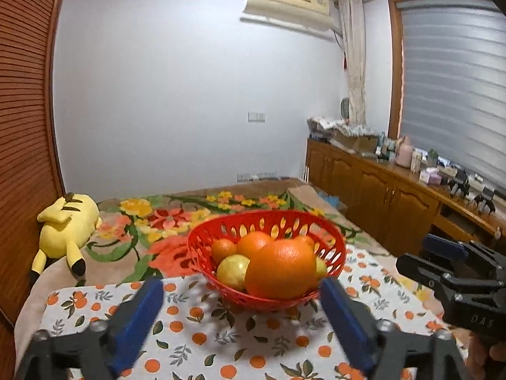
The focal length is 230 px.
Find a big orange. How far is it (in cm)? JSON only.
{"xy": [281, 272], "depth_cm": 24.4}
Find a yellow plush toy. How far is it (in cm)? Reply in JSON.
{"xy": [72, 218], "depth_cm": 75.2}
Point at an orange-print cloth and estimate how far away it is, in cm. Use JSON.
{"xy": [225, 378], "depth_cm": 23.3}
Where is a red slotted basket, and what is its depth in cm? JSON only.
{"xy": [291, 223], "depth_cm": 43.9}
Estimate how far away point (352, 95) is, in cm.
176.8
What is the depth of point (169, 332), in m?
0.290
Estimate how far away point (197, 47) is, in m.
1.558
